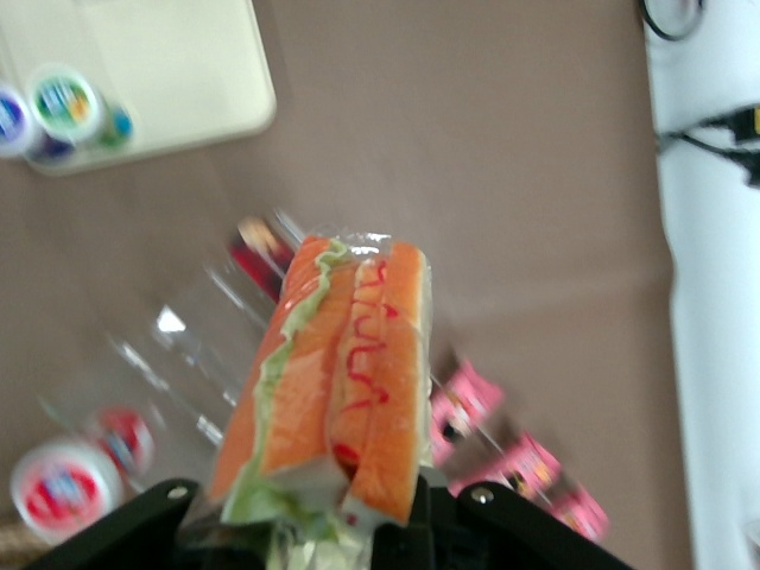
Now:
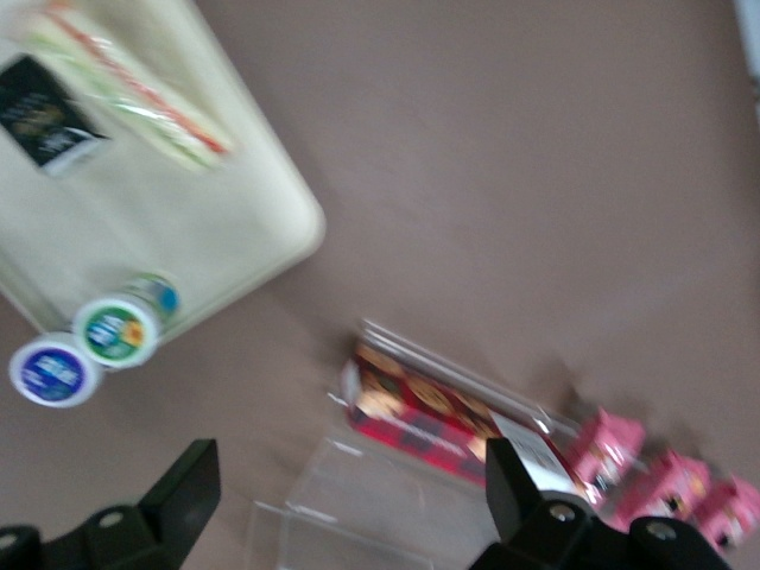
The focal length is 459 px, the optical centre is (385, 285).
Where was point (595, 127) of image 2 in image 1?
[520, 119]
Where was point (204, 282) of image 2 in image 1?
[159, 125]
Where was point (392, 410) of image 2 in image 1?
[269, 249]
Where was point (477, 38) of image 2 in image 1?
[440, 17]
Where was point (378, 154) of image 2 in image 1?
[336, 76]
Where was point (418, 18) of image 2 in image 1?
out of view
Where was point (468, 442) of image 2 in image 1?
hidden
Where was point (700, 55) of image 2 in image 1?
[614, 94]
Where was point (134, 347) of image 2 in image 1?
[74, 122]
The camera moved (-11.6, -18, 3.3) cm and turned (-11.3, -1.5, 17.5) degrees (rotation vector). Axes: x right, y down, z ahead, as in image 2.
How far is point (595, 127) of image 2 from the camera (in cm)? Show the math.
Match in image 1: (520, 119)
Lens distortion: small
Without the rotation = (520, 119) rotated by (11.3, 1.5, -17.5) degrees = (471, -34)
Parallax in y = -34 - 127 = -161 px
Pixels from centre = -34 - 285 = -319 px
Depth = (focal length * move down - pixels from centre * move ahead) / parallax = (459 * (-18) - (-319) * 3.3) / (-161) = (-8262 - (-1052.7)) / (-161) = -7209.3 / (-161) = 44.8 cm
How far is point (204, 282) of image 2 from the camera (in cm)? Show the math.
Match in image 1: (159, 125)
Lens distortion: small
Without the rotation = (159, 125) rotated by (11.3, 1.5, -17.5) degrees = (103, 101)
Parallax in y = 101 - 282 = -181 px
Pixels from centre = 101 - 285 = -184 px
Depth = (focal length * move down - pixels from centre * move ahead) / parallax = (459 * (-18) - (-184) * 3.3) / (-181) = (-8262 - (-607.2)) / (-181) = -7654.8 / (-181) = 42.3 cm
